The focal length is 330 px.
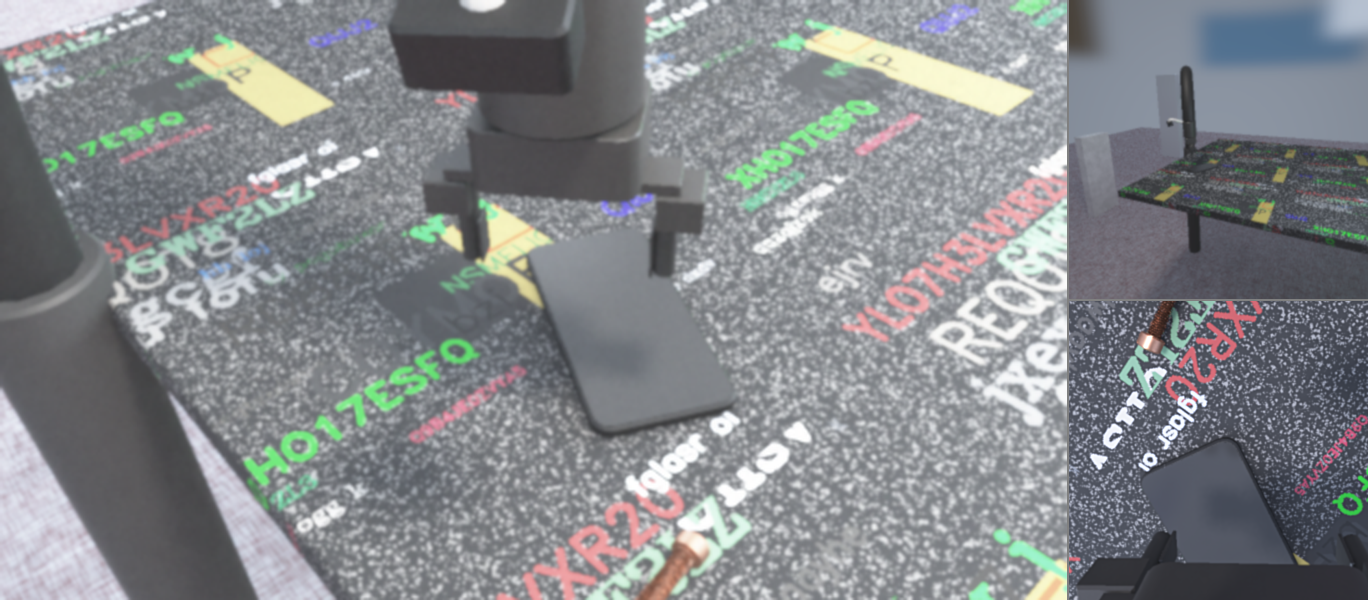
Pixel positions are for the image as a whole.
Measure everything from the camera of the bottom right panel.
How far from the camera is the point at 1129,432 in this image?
0.24 meters

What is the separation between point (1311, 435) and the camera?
22.6 centimetres

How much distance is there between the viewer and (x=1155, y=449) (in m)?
0.24

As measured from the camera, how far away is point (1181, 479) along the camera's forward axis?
0.782ft

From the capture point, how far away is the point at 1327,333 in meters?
0.20

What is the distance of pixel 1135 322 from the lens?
21.8cm

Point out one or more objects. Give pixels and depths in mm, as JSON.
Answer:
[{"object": "phone", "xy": [1216, 507], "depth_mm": 242}, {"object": "bolt", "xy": [1164, 313], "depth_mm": 204}]

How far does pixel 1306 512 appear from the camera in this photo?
9.61 inches
